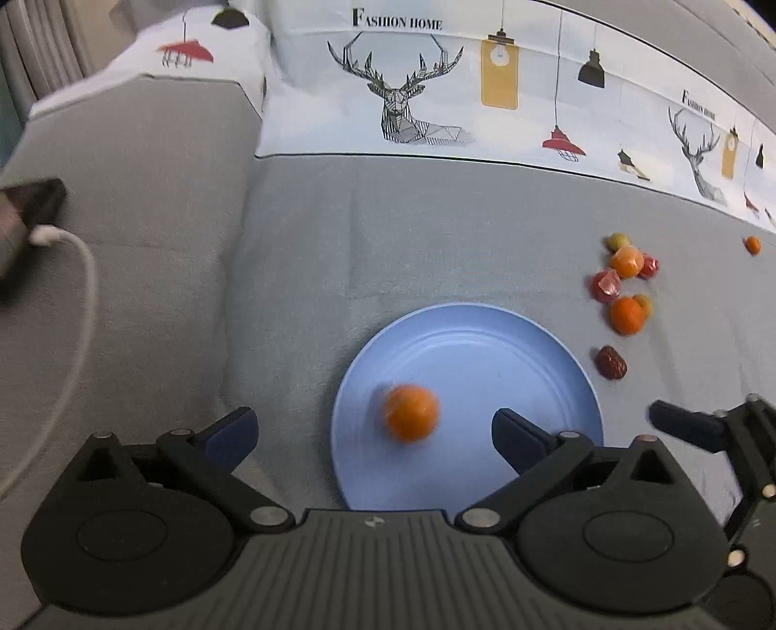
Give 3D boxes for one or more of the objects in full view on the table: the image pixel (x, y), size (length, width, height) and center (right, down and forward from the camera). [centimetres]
dried red date: [608, 362], [3.2, 1.9, 1.5], [19.9, 4.3, 27.7] cm

